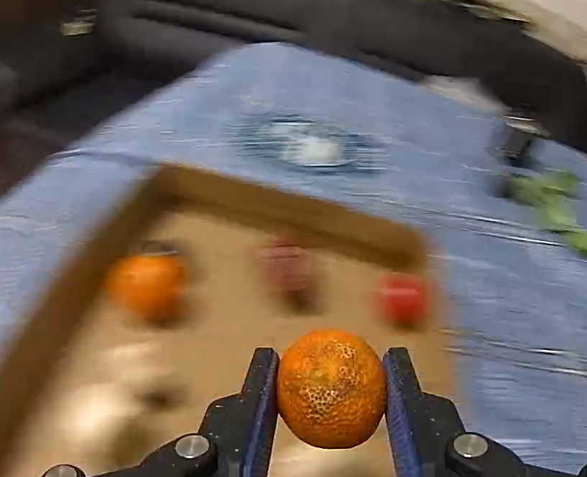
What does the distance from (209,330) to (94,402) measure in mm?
87

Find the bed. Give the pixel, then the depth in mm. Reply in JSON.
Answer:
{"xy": [526, 289], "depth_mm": 336}

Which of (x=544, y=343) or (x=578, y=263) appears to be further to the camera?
(x=578, y=263)

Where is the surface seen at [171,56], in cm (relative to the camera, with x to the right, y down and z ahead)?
(-39.9, -58.2, 131.0)

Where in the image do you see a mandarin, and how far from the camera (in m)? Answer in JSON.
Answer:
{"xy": [332, 389], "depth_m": 0.104}

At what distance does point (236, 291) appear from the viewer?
0.881ft

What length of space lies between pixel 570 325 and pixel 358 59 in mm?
1140

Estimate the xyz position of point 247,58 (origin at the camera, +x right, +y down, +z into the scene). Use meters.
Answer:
(-0.069, -0.257, 0.600)

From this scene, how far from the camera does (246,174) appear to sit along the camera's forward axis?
1.243 ft

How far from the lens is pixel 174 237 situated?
0.29 metres

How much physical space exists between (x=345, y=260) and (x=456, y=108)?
476 mm

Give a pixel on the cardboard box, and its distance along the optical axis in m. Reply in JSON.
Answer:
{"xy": [277, 201], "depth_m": 0.306}

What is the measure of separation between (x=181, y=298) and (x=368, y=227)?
5.32 inches

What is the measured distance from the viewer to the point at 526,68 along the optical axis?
3.928ft

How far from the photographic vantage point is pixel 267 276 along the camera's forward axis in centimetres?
27.6

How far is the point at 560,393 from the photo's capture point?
0.26m

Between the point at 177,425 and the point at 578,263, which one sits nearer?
the point at 177,425

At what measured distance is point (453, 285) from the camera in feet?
1.06

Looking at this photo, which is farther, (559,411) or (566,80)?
(566,80)

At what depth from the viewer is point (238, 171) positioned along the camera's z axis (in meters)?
0.38
